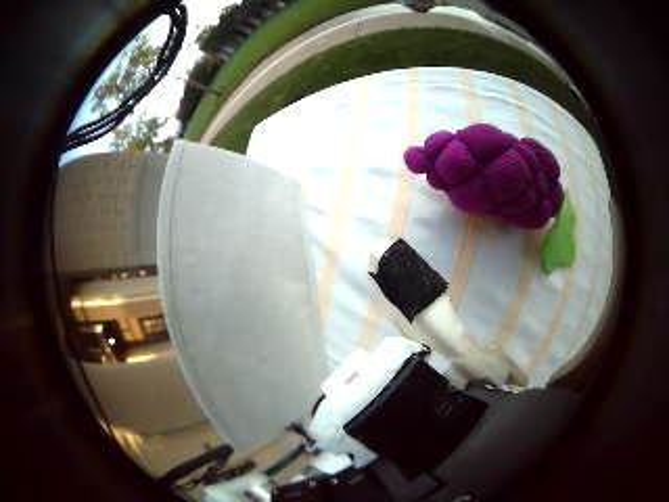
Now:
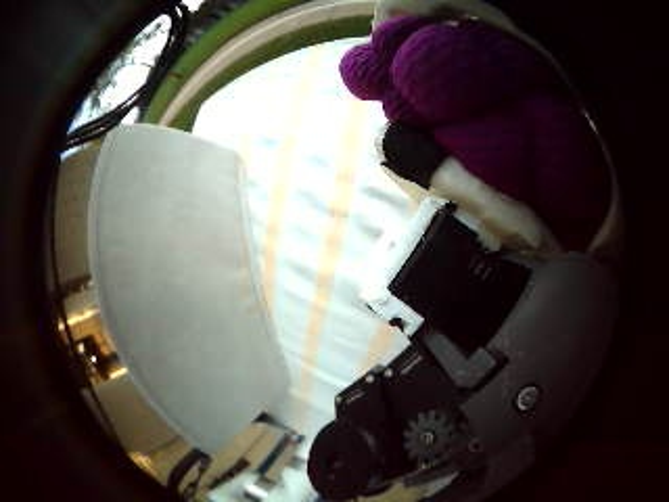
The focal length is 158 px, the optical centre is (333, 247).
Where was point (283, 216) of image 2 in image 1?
[341, 238]
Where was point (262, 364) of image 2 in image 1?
[308, 371]
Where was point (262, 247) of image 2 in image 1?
[320, 265]
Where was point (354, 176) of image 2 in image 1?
[407, 205]
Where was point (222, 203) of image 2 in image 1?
[285, 224]
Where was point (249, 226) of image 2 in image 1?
[308, 245]
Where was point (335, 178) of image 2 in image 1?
[390, 206]
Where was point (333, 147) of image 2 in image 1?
[387, 177]
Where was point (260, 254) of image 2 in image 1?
[318, 270]
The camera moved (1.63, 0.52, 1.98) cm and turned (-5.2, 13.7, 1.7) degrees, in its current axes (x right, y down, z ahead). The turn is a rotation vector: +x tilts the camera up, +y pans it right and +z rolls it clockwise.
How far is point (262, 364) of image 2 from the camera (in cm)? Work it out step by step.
Match in image 1: (308, 371)
Lens distortion: too large to triangulate
Depth by eye ~ 15.0 cm
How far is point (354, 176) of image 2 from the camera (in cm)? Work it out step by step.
Match in image 1: (407, 205)
Lens distortion: small
Corrected for the turn = (407, 205) rotated by (5.2, -13.7, -1.7) degrees = (365, 192)
Parallax in y = 192 - 176 = 16 px
Pixels from centre = 192 - 247 = -55 px
Depth = (focal length * move down - pixels from centre * move ahead) / parallax = (158 * 0.52 - (-55) * 1.98) / 16 = (82.16 - (-108.9)) / 16 = 191.06 / 16 = 11.9 cm
